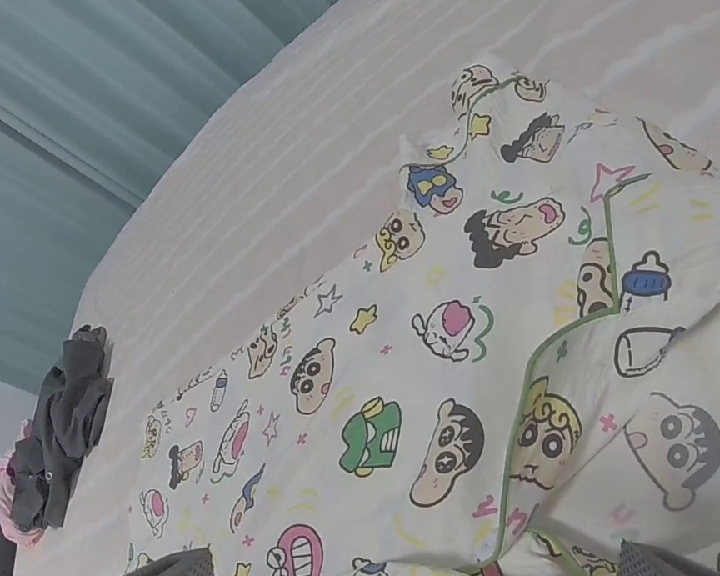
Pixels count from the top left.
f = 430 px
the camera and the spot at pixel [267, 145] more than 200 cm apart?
no
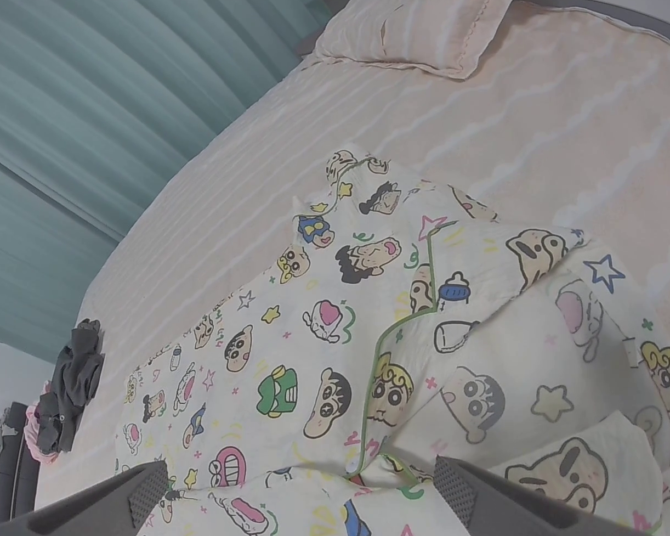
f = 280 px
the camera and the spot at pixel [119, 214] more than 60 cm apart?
yes
